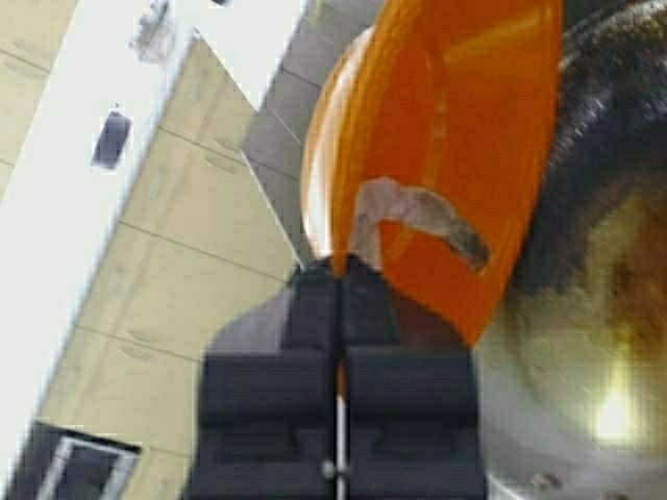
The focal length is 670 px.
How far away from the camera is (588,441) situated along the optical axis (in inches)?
9.41

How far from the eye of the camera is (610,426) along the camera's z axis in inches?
9.20

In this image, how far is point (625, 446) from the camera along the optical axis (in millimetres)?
225

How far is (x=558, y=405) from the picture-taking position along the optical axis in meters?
0.256

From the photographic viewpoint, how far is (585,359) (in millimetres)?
252

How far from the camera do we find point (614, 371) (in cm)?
24.0

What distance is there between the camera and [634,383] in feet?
0.759
